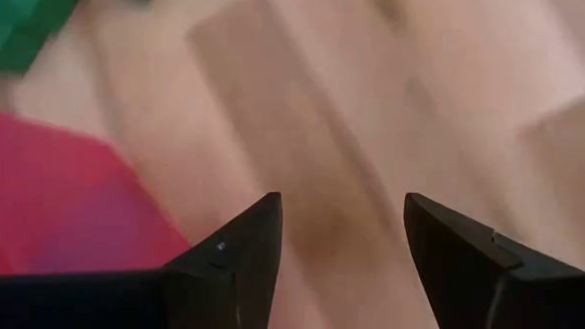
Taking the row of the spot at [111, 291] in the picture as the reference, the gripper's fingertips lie above it.
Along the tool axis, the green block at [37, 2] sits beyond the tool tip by 5.1cm.
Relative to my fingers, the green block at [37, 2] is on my left.
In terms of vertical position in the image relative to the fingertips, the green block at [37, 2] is further up.
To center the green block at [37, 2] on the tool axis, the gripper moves 13.0cm to the left and 6.7cm up.
